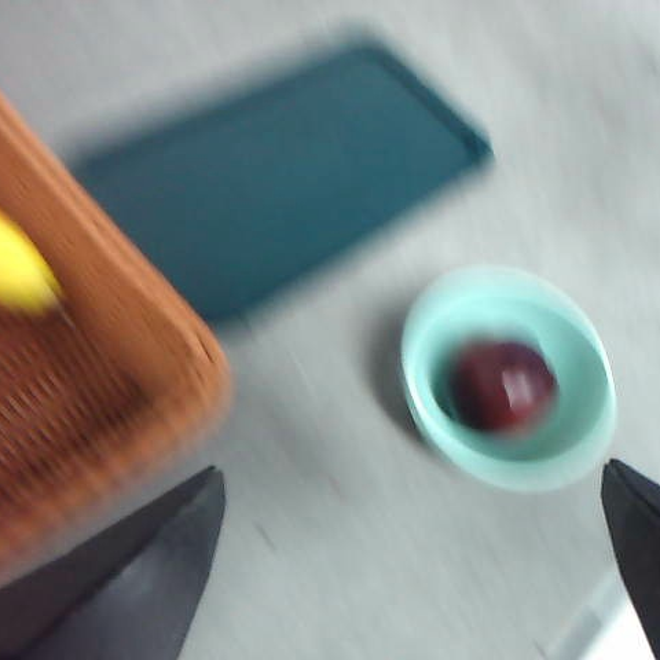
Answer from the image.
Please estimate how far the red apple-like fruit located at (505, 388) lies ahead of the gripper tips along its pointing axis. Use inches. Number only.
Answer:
7.9
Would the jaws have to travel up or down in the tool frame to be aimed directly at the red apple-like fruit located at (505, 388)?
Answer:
down
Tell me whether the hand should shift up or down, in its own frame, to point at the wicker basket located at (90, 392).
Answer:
down
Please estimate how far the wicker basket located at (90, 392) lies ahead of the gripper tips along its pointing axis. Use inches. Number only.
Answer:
7.4
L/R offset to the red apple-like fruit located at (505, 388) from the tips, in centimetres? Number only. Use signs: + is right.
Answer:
+4.7
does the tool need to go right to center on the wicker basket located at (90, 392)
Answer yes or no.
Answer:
No.
